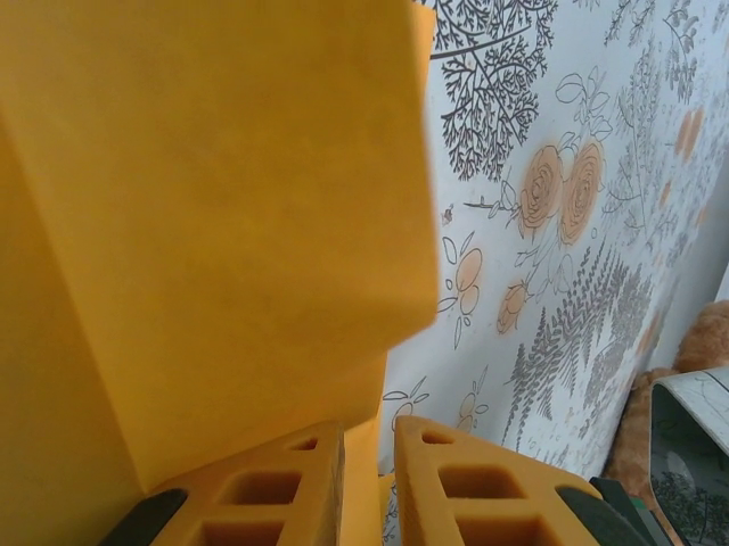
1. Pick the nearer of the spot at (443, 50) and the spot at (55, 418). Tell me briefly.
The spot at (55, 418) is nearer the lens.
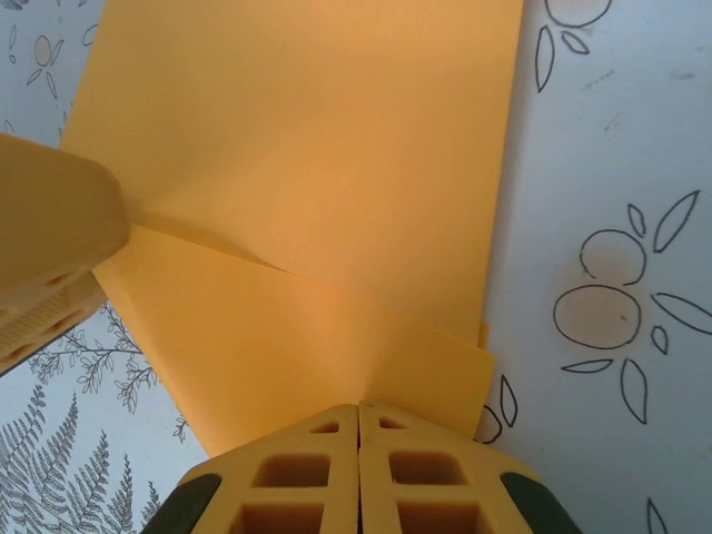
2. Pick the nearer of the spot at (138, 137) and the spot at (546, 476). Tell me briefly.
The spot at (546, 476) is nearer the lens.
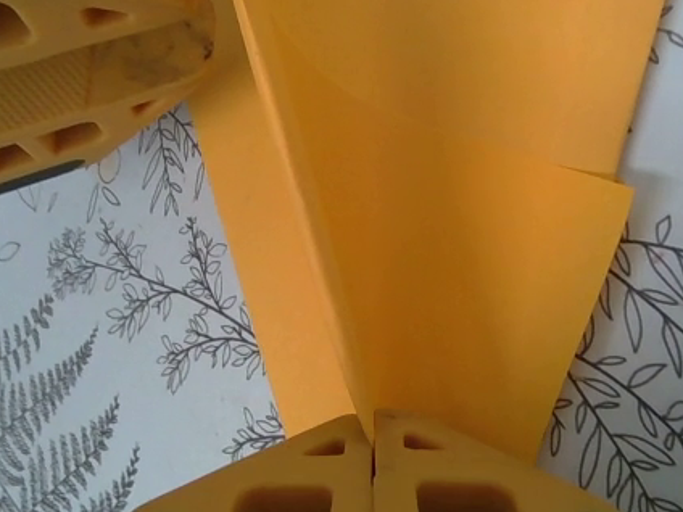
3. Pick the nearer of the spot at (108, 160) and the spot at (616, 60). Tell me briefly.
The spot at (616, 60) is nearer the lens.
